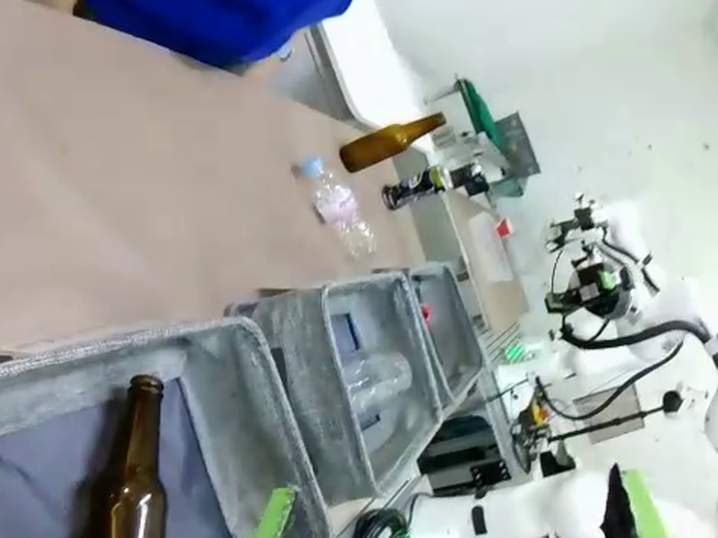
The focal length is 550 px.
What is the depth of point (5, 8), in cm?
34.6
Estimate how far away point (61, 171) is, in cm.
39.1
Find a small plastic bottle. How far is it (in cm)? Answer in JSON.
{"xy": [334, 200], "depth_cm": 76.3}
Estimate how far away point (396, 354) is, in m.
0.76
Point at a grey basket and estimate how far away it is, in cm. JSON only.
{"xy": [371, 312], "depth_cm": 77.0}
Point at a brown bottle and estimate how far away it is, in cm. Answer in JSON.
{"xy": [381, 145], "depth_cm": 91.0}
